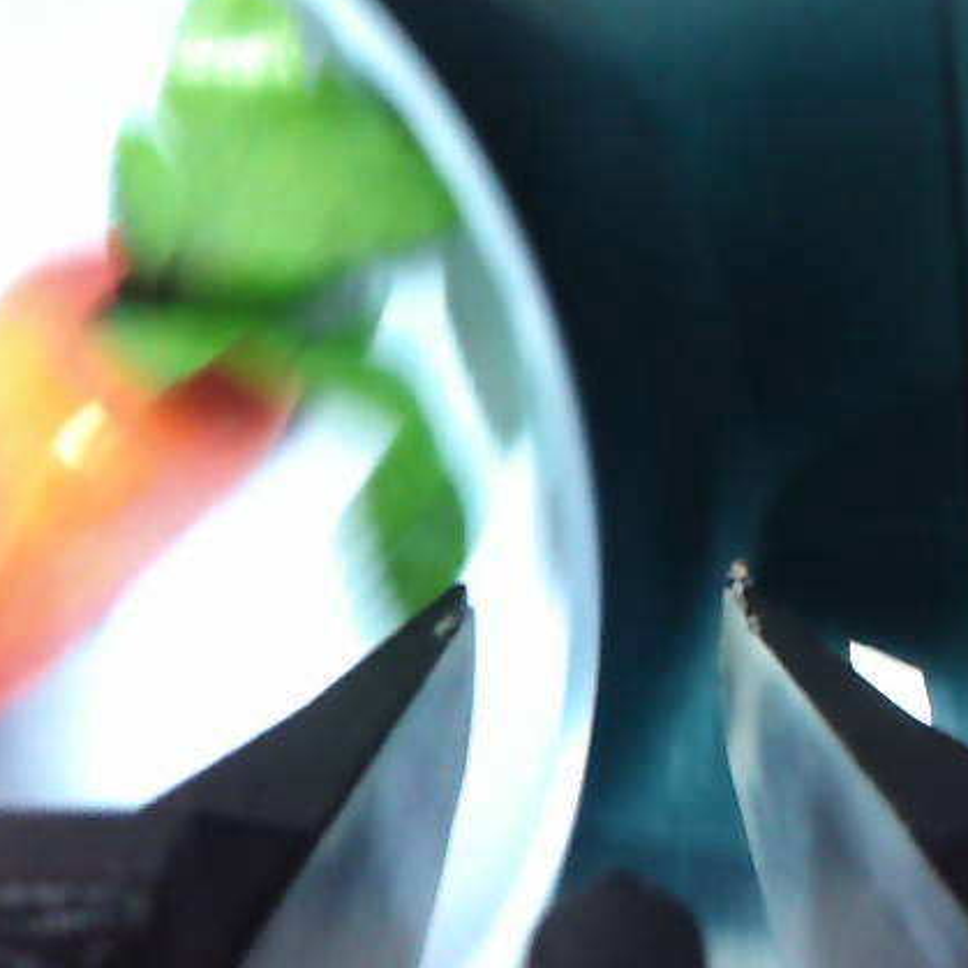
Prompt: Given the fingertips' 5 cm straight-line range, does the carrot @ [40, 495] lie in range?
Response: nope

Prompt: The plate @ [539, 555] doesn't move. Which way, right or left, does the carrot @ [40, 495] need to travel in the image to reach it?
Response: right

